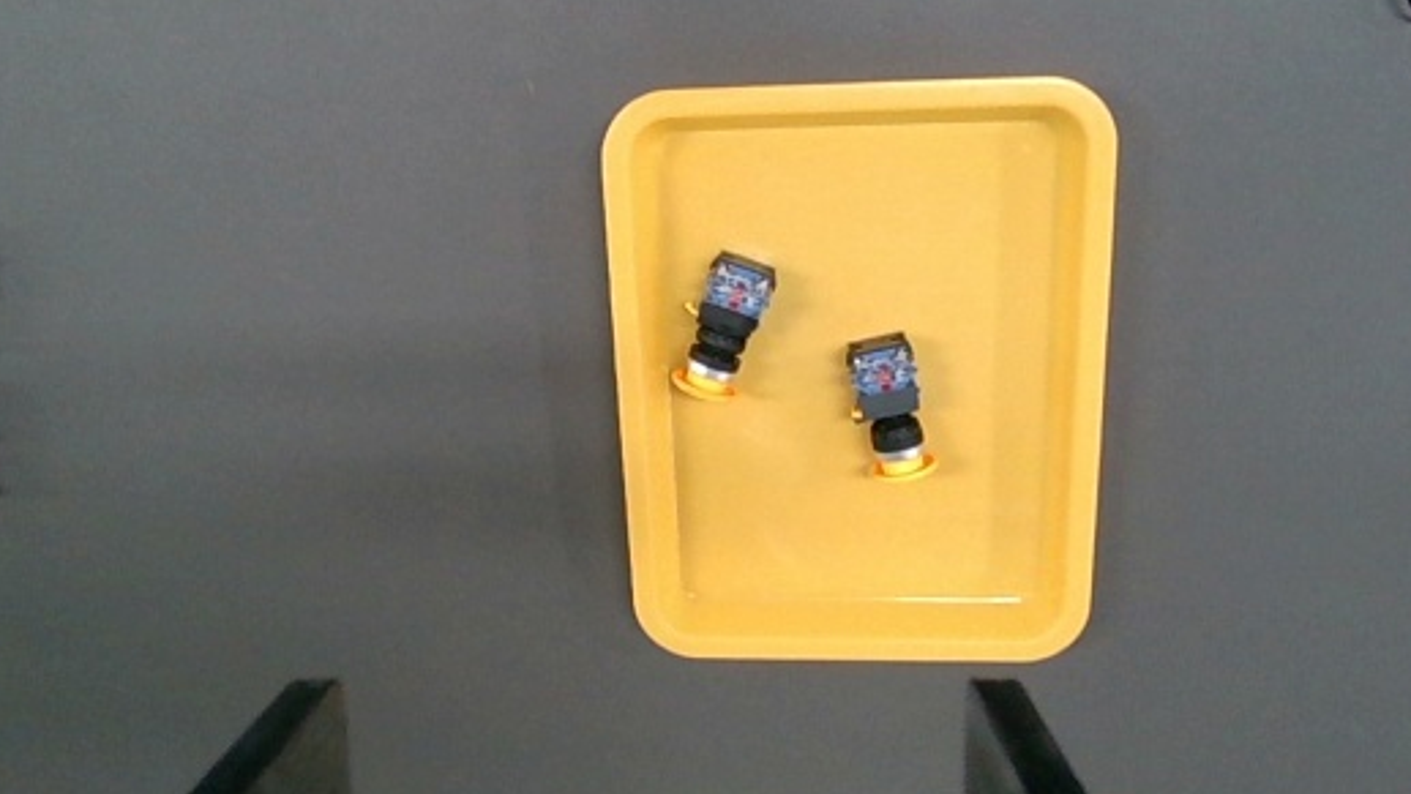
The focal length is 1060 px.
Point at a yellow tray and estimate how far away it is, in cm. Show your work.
Position in the image: (932, 211)
Opposite edges: (859, 85), (859, 658)
Span in pixels = 658 - 85 = 573 px
Actual span ≈ 33.2 cm
Depth = focal length · actual span / span in pixels = 1060 · 33.2 / 573 = 61.4 cm
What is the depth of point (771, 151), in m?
0.578
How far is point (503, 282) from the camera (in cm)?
61.7
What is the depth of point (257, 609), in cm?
69.3
